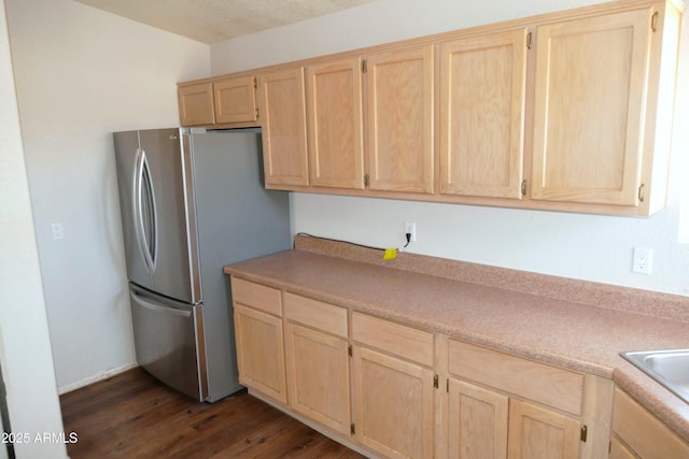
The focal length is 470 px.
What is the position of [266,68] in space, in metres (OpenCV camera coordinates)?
(-0.45, -0.94, 2.73)

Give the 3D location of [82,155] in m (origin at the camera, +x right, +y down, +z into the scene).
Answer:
(-1.70, -0.48, 3.05)

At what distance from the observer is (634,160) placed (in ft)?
5.17

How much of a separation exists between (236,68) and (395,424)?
266 centimetres

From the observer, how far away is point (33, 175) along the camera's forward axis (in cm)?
287

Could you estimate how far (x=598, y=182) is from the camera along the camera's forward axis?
5.44 ft

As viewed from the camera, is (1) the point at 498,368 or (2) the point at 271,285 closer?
(1) the point at 498,368

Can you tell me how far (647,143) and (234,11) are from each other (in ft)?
7.88

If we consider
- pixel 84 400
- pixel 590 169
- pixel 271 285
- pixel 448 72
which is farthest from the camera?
pixel 84 400

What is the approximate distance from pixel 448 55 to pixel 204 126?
194 cm

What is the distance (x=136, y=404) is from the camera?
295cm

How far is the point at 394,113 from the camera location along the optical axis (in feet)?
7.17

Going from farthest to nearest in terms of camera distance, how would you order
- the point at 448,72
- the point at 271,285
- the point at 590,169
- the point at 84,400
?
1. the point at 84,400
2. the point at 271,285
3. the point at 448,72
4. the point at 590,169

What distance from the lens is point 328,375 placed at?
2.37 metres

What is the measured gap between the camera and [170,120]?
136 inches

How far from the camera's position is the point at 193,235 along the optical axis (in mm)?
2699

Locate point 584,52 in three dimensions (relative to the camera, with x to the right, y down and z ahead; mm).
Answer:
(829, -615, 1628)

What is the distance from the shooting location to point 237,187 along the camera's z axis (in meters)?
2.87

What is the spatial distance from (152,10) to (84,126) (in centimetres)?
86

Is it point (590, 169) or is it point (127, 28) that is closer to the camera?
point (590, 169)

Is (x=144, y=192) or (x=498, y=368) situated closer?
(x=498, y=368)

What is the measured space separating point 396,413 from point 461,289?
651mm

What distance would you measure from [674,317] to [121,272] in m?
3.21
